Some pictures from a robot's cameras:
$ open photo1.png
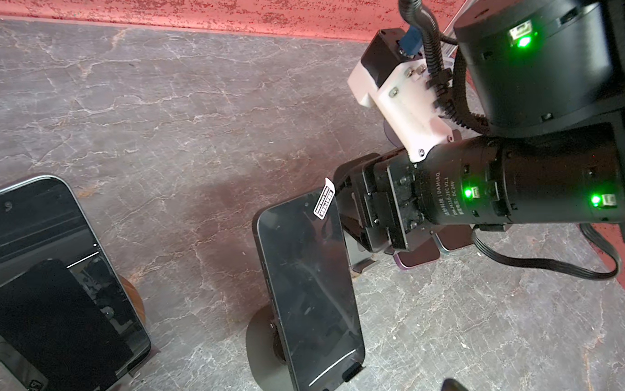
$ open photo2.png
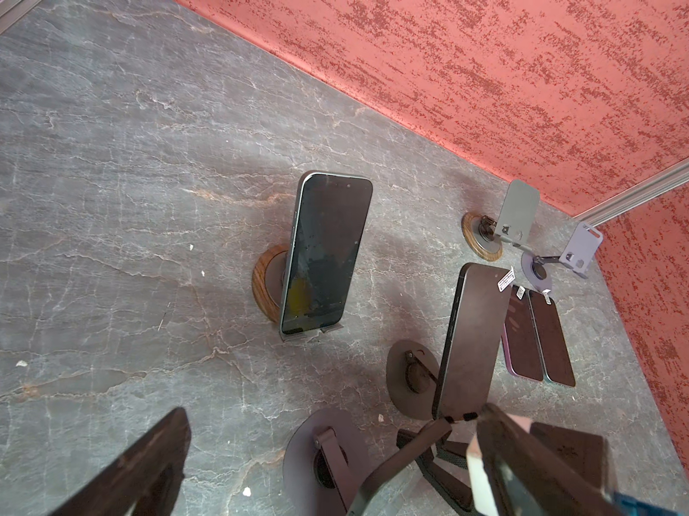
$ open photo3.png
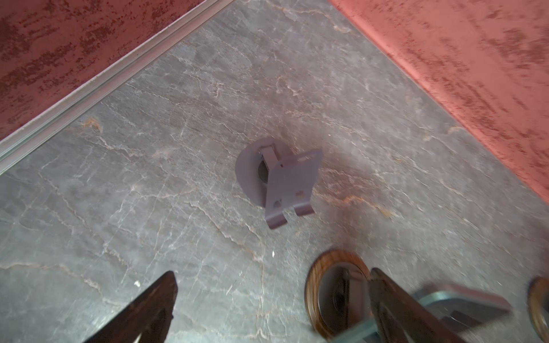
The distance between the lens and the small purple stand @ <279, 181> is 7.1 inches.
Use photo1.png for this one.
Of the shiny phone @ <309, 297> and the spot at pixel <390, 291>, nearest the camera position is the shiny phone @ <309, 297>.
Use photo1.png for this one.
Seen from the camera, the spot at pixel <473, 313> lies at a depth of 15.7 inches.
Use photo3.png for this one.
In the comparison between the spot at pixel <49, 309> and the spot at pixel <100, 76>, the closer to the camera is the spot at pixel <49, 309>.
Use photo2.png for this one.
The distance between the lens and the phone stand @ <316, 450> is 10.6 inches.
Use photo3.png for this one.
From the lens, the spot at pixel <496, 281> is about 12.0 inches away.
